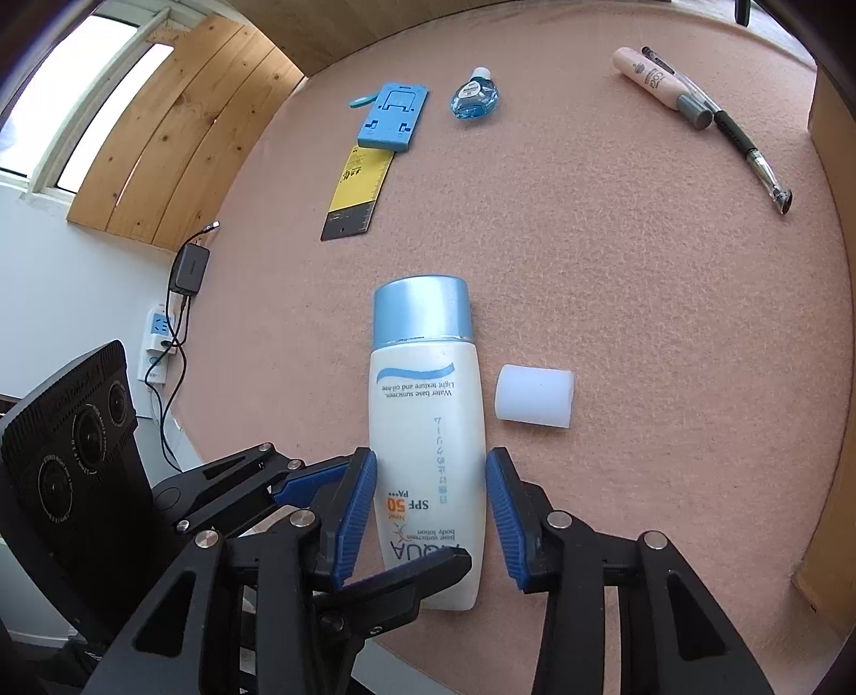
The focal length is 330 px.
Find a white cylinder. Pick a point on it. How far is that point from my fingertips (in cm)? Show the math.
Where the fingertips would meet: pixel (432, 462), depth ≈ 12.9 cm
White cylinder: pixel (535, 396), depth ≈ 11.7 cm
Ahead = object depth - fingertip depth = 11.7 - 12.9 = -1.2 cm
Right of the fingertips ≈ 3.8 cm
Down from the fingertips ≈ -2.7 cm
Straight-line distance = √(ahead² + right² + down²) = √((-1.2)² + 3.8² + (-2.7)²) = 4.8 cm
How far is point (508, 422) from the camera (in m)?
0.132
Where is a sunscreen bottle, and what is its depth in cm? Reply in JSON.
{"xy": [426, 407], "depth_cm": 12.0}
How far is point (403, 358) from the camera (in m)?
0.124
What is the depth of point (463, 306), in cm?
13.0
